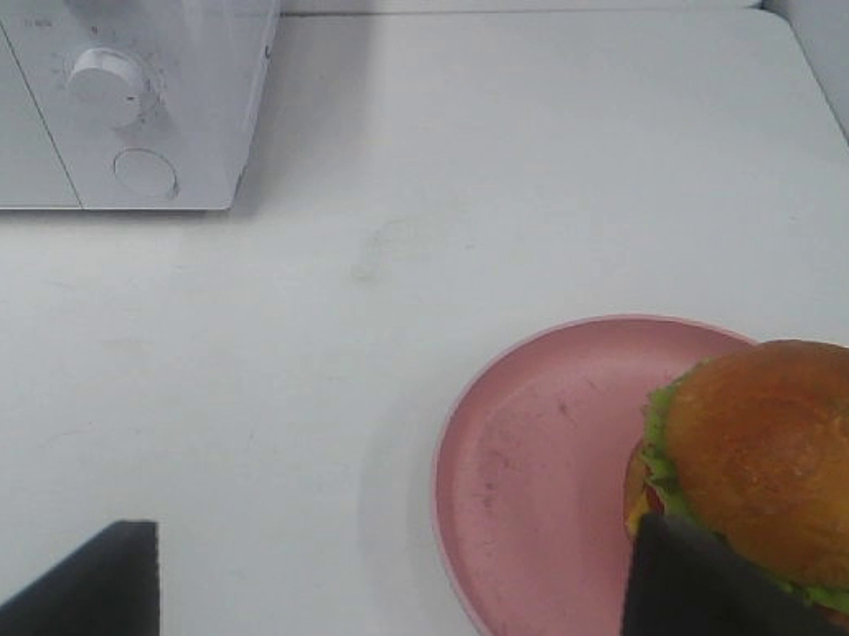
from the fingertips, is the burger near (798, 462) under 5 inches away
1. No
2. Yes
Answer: 1
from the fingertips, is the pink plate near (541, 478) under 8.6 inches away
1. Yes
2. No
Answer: 2
